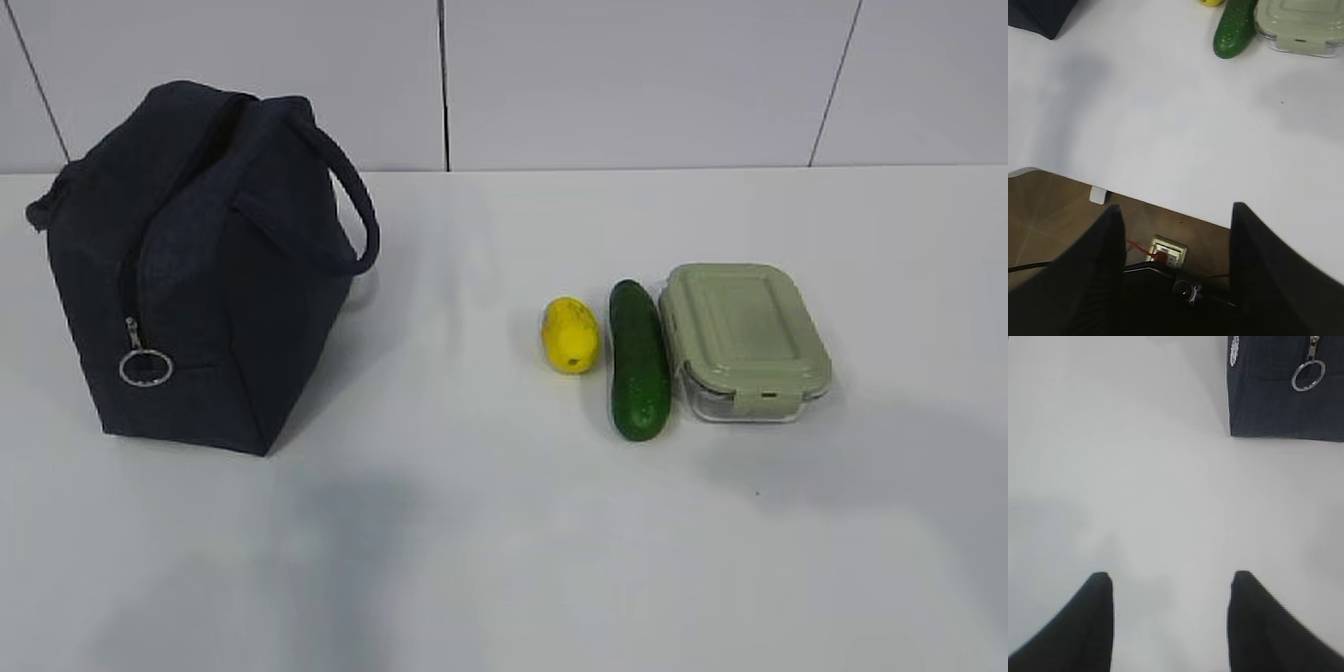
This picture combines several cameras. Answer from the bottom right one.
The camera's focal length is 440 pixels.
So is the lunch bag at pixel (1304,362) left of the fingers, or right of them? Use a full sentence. Relative to the end effector, the lunch bag at pixel (1304,362) falls on the right.
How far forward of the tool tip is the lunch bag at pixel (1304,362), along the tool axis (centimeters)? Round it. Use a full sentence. The approach-axis offset between the TCP and the lunch bag at pixel (1304,362) is 29 centimeters.
